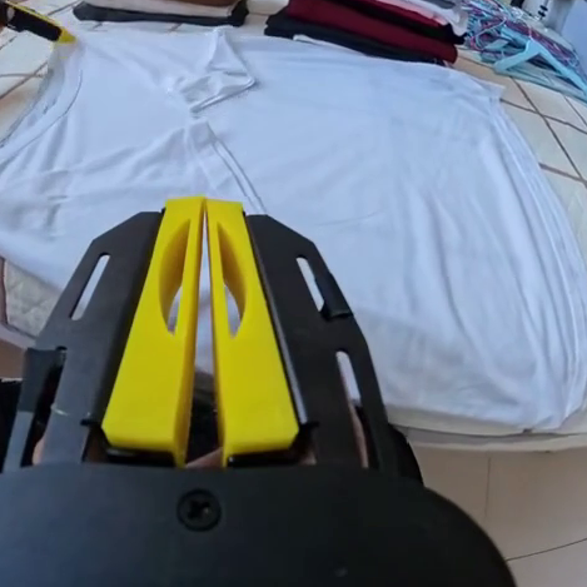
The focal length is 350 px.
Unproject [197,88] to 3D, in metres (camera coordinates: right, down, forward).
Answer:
(-0.120, -0.279, 0.413)

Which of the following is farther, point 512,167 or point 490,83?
point 490,83

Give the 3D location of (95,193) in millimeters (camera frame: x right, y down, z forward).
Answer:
(-193, -98, 299)

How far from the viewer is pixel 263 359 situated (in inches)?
2.97

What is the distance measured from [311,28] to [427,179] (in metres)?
0.404

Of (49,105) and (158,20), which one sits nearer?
(49,105)

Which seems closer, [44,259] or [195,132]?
[44,259]

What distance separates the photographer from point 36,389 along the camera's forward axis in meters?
0.059

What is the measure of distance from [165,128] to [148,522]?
40.9 cm

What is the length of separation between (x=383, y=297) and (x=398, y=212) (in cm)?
10.2

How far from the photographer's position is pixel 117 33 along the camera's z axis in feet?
1.641

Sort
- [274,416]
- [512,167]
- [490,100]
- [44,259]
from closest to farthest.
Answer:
[274,416] < [44,259] < [512,167] < [490,100]

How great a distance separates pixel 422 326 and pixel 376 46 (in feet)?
1.725

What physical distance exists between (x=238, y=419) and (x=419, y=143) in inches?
17.99

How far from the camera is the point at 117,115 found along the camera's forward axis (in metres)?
0.361

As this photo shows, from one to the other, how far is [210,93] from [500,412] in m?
0.504

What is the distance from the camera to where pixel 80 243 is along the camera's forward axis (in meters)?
0.280

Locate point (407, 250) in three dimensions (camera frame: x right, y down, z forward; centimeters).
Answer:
(10.9, -3.8, 33.1)

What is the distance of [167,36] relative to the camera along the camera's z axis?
1.654 feet

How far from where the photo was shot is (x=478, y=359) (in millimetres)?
317

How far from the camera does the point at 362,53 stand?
56.3cm

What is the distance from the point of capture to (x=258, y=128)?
377mm

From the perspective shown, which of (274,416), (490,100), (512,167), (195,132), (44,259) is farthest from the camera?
(490,100)
